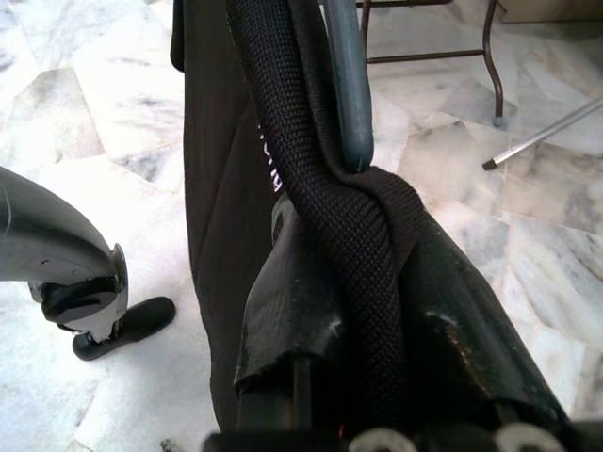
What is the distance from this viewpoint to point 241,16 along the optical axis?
0.233ft

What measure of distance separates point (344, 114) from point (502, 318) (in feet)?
0.142

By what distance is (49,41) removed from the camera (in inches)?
42.40

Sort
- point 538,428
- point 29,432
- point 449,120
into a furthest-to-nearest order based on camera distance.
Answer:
point 449,120
point 29,432
point 538,428

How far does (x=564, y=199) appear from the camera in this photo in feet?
3.537

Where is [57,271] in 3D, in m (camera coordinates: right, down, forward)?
(-0.231, 0.045, 0.353)

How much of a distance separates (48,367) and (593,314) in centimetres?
119.3

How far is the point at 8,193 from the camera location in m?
0.282

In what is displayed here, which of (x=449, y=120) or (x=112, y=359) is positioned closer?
(x=112, y=359)

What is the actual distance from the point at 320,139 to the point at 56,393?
0.800 metres

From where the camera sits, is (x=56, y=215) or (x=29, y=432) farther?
(x=29, y=432)

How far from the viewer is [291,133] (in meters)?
0.065

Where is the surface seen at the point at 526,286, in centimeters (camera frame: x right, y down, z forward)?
(55.4, 15.6, 92.3)

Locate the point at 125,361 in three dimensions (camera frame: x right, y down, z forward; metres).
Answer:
(-0.327, 0.256, 0.697)

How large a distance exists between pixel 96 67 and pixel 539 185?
1314 mm

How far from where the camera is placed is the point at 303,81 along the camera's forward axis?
0.220 feet

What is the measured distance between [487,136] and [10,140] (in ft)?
4.274

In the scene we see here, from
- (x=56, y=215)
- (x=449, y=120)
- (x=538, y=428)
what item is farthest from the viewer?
(x=449, y=120)

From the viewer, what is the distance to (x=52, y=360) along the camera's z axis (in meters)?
0.682

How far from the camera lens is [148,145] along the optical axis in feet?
3.138

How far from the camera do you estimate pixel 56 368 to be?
2.221 feet

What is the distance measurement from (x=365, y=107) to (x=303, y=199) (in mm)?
20

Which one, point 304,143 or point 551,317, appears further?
point 551,317
